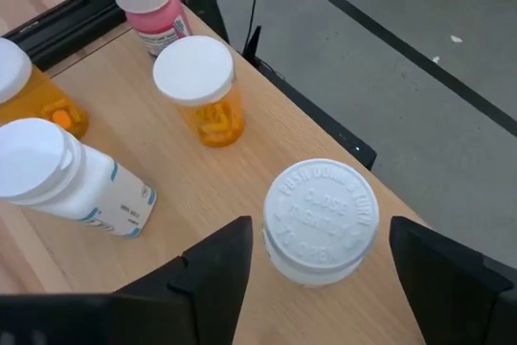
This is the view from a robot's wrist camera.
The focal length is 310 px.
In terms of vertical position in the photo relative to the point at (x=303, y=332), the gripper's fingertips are further up.
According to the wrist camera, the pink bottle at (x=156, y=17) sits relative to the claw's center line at 8.1 centimeters up.
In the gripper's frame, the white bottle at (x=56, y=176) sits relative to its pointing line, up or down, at 0.7 centimeters up.
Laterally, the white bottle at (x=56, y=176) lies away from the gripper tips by 11.6 centimeters to the left.
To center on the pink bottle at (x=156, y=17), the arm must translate left.
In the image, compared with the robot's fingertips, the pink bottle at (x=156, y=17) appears higher.
